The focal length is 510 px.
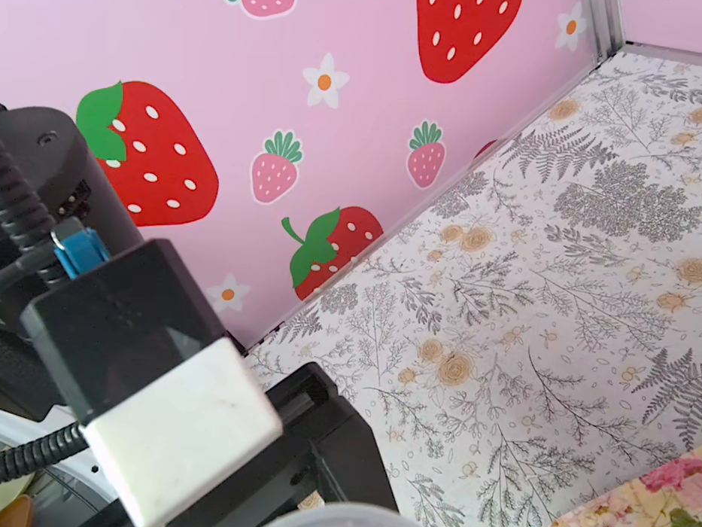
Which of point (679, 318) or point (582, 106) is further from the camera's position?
point (582, 106)

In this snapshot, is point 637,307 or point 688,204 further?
point 688,204

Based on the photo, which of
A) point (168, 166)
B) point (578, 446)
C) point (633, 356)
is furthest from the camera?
point (168, 166)

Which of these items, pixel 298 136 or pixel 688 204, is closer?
pixel 688 204

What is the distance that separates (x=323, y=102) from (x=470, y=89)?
9.16 inches

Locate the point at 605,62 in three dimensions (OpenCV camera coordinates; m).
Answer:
(0.372, -0.271, 0.774)

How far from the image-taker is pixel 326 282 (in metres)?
0.816

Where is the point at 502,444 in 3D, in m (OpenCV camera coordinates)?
(0.141, 0.158, 0.464)

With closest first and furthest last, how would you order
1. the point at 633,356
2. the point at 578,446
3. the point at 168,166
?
1. the point at 578,446
2. the point at 633,356
3. the point at 168,166

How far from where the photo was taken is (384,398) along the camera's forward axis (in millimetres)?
564

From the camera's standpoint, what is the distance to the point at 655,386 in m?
0.435

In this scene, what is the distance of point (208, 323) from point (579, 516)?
1.258 ft

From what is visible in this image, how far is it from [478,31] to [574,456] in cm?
55.7

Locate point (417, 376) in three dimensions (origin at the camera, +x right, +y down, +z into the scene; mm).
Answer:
(74, 119, 561)

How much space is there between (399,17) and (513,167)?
0.241 meters

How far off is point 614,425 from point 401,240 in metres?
0.377

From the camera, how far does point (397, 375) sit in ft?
1.893

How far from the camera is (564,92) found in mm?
776

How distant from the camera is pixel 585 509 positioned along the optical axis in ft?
1.248

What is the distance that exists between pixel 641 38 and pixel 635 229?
0.372 m

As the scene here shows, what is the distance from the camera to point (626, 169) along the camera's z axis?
0.616 metres

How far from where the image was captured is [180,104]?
0.626 meters

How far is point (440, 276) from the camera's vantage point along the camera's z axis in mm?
650
